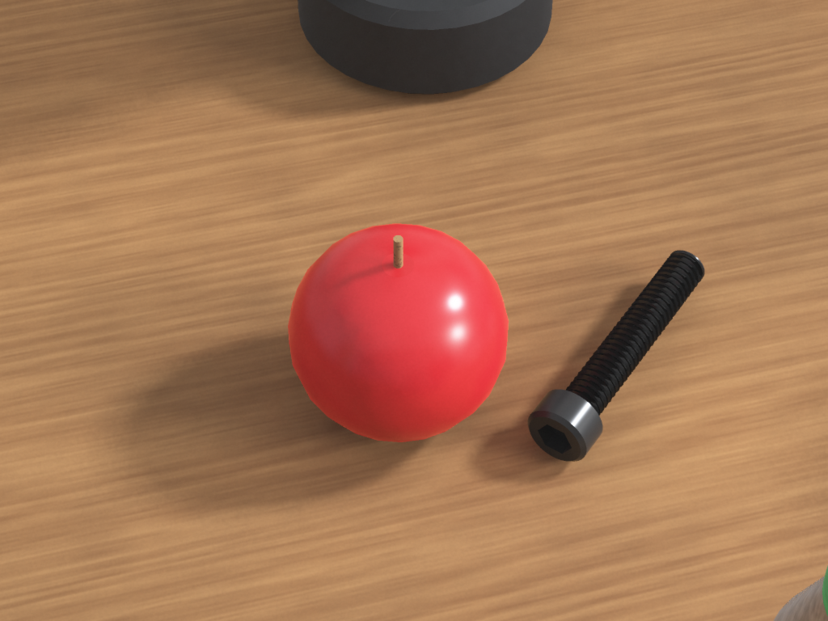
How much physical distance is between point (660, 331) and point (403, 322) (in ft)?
0.296

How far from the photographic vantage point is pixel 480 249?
606 millimetres

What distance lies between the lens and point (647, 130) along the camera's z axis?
63.9 centimetres

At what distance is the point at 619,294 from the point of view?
1.952 ft

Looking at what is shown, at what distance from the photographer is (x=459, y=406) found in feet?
1.752

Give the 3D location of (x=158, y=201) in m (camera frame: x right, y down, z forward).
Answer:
(-0.078, -0.033, 0.619)

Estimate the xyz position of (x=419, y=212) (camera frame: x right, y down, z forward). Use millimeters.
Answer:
(2, -30, 616)

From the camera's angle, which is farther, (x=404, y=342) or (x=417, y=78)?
(x=417, y=78)

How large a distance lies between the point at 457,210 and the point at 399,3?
0.221 ft

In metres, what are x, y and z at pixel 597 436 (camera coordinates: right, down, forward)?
(0.050, 0.034, 0.549)

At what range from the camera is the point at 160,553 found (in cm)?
53.6

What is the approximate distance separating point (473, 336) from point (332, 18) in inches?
5.99

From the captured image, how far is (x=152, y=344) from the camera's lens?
0.582m

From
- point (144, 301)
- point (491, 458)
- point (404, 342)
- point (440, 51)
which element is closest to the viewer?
point (404, 342)

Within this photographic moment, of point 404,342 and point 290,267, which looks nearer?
point 404,342

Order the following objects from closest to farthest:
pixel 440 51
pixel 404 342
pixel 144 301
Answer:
pixel 404 342 → pixel 144 301 → pixel 440 51

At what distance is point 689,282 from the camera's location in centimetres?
58.3

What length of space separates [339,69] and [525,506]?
17.6 cm

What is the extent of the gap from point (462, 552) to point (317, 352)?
66mm

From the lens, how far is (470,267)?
0.536 meters

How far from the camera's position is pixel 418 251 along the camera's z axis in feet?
1.747

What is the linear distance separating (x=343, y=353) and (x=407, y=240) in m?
0.036

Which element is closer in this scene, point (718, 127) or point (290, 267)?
point (290, 267)
